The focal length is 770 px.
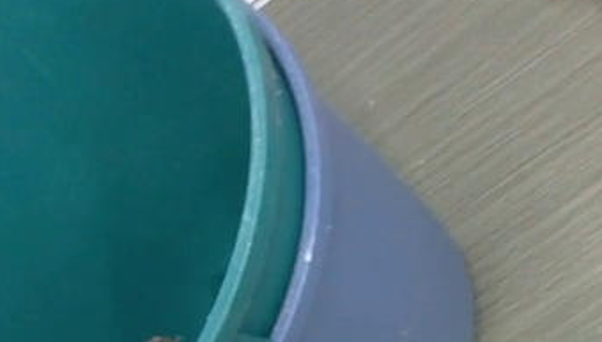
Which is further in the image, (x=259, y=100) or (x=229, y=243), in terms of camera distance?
(x=229, y=243)

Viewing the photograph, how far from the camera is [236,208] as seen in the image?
0.52 meters

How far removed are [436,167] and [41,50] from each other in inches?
11.25

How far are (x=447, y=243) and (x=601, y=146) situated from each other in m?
0.14

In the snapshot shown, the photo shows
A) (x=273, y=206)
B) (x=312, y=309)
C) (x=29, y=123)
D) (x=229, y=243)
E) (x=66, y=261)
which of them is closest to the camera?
(x=273, y=206)

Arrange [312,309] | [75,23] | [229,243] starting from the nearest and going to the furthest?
[312,309], [75,23], [229,243]

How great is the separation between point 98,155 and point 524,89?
0.978 ft

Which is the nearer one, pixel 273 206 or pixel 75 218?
pixel 273 206

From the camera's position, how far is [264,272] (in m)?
0.26

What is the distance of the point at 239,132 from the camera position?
1.571 ft

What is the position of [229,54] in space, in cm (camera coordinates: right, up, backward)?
(-3.4, 5.8, -40.6)

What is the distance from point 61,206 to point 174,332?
0.12 meters

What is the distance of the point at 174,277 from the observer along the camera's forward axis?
0.52 metres

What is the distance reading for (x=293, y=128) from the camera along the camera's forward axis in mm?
284

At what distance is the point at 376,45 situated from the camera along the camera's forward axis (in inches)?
25.18

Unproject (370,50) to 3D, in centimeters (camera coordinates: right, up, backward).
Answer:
(5.9, 9.7, -64.1)

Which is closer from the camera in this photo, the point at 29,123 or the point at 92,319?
the point at 29,123

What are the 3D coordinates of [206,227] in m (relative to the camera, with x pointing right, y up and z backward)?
(-0.060, -0.039, -0.521)

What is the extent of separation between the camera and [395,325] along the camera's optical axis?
36.3cm

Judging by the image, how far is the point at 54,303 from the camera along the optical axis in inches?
18.03

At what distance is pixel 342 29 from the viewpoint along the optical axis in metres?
0.66

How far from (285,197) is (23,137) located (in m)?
0.21

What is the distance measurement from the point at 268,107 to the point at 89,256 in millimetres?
250
